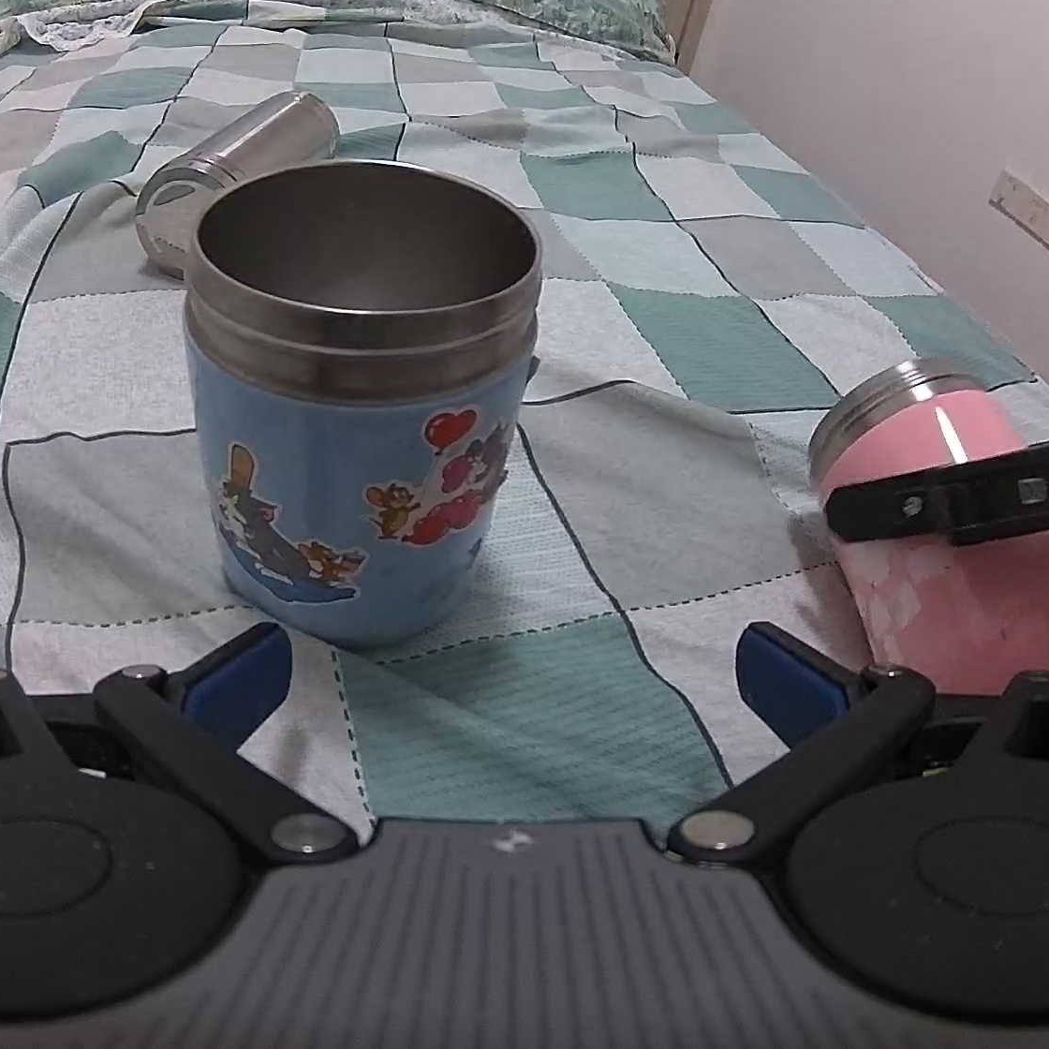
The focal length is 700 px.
- the blue cartoon-printed steel cup located at [361, 432] width estimate: 7.1 centimeters
- the blue cartoon-printed steel cup located at [361, 432] distance to camera: 13.1 centimeters
- distance camera to the pink cup located at [972, 613]: 16.2 centimeters
